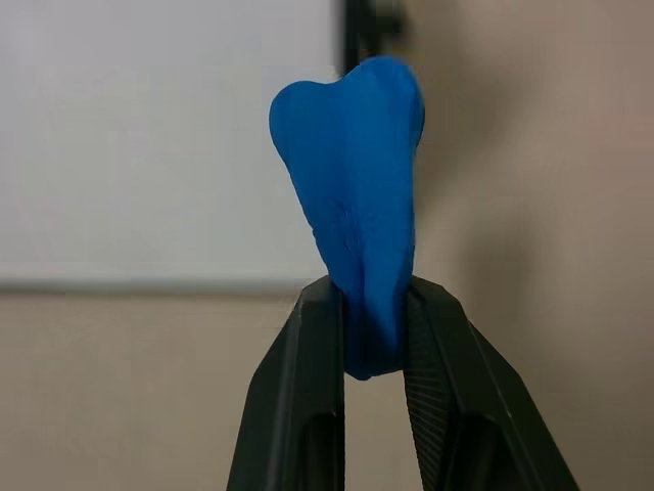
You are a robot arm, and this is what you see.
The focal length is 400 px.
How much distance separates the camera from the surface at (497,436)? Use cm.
5.9cm from the camera.
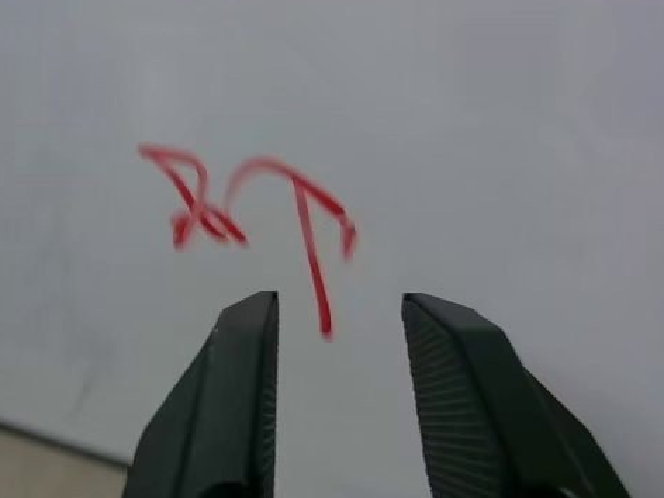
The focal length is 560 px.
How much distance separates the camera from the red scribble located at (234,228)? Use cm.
14.0cm from the camera.
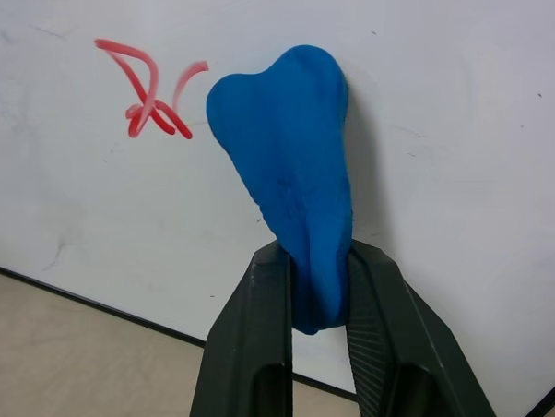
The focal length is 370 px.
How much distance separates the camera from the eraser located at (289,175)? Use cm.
8.9cm from the camera.
